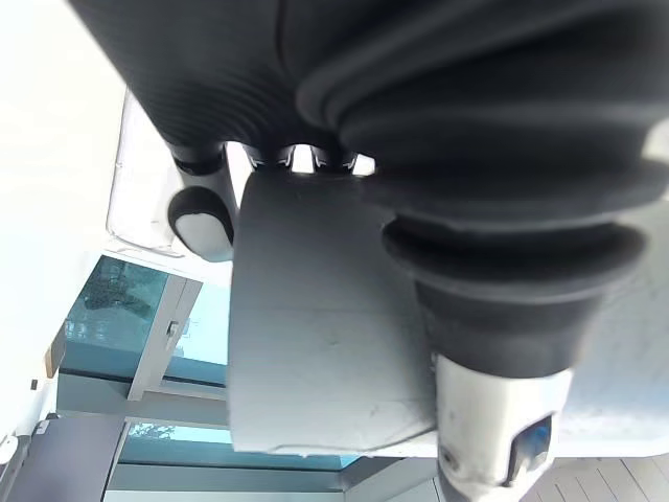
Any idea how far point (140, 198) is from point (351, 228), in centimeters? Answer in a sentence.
The distance from point (140, 198) to point (351, 228) is 74.4 centimeters.
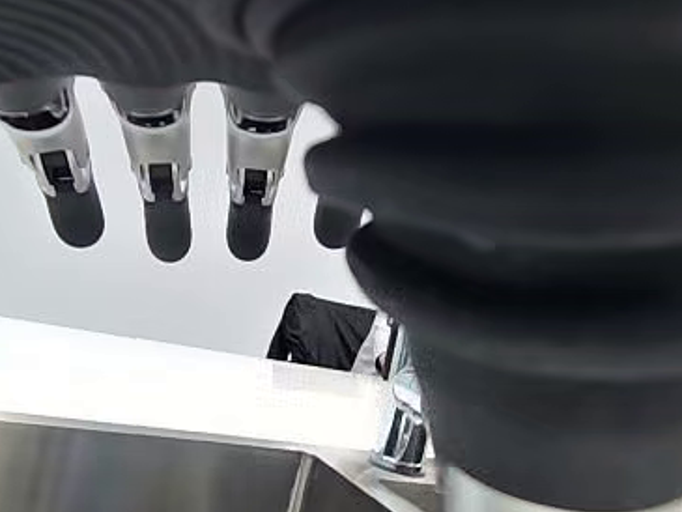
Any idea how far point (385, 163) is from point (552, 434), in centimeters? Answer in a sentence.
The distance from point (385, 163) to point (552, 434) is 3.5 centimeters.
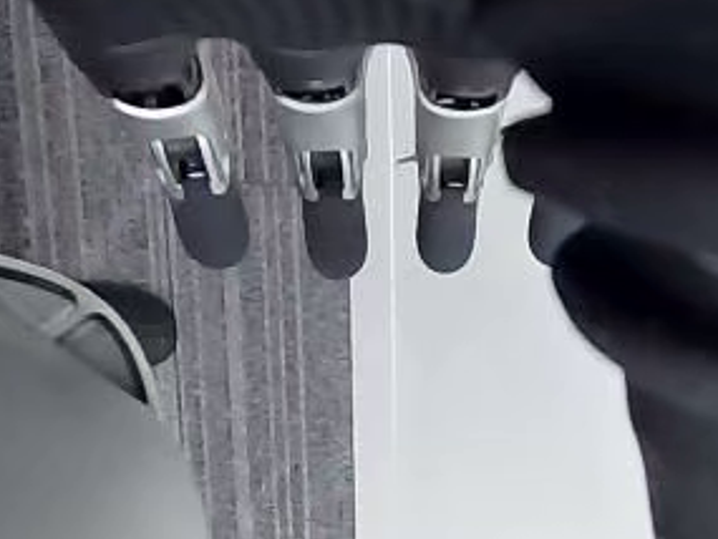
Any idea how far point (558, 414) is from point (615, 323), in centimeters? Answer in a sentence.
The distance from point (558, 414) to point (615, 323) is 38.1 centimeters.
